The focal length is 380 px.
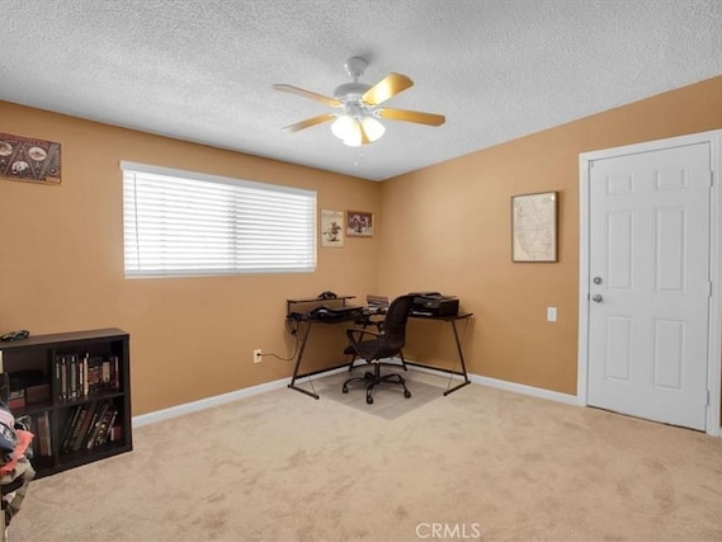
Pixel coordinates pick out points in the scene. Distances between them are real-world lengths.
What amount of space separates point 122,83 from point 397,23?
1638mm

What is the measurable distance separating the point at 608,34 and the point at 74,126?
3.38 m

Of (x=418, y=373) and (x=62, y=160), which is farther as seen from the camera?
(x=418, y=373)

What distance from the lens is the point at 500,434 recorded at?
2.71 m

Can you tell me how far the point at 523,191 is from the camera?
3.53 meters

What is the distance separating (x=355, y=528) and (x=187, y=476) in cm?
109

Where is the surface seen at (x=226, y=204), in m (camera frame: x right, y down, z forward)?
(-1.22, -0.60, 3.54)

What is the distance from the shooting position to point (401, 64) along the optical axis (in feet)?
7.14

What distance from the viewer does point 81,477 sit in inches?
89.9

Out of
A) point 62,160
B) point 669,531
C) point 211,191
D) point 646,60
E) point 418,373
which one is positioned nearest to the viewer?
point 669,531

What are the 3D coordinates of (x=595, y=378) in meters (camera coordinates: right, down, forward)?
(1.95, 0.90, 3.12)

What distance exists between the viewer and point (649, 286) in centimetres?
285

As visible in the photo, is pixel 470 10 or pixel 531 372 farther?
pixel 531 372

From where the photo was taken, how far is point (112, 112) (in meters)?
2.66

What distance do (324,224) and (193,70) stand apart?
224 centimetres

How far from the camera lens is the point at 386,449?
8.27 ft

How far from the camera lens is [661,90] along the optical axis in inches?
106

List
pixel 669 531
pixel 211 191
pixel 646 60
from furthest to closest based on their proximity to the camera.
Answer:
pixel 211 191 → pixel 646 60 → pixel 669 531

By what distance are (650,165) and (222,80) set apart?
10.1ft

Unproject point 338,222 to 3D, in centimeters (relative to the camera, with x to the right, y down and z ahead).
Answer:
(-25, -55, 441)

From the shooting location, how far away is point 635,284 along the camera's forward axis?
2913mm

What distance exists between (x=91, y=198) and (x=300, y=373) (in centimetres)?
238

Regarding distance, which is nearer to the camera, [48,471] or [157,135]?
[48,471]
